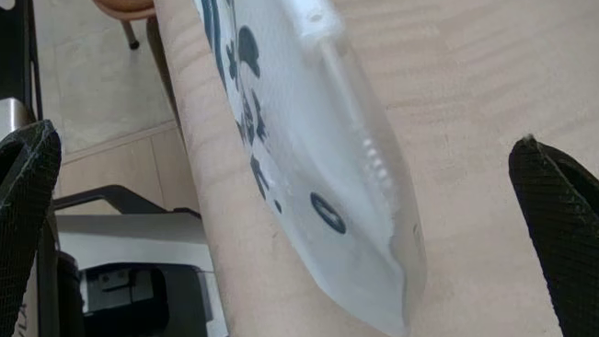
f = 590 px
Operator: Between the spot at (268, 288) and the spot at (115, 121), which is at greater depth?
Robot: The spot at (115, 121)
Operator: The spot at (485, 156) or the spot at (504, 323): which one is nearer the camera?
Robot: The spot at (504, 323)
Operator: nearer the camera? the spot at (473, 130) or the spot at (169, 145)
Robot: The spot at (473, 130)
Operator: what is distance between the spot at (485, 156) and the spot at (268, 288)
Robot: 10.2 centimetres
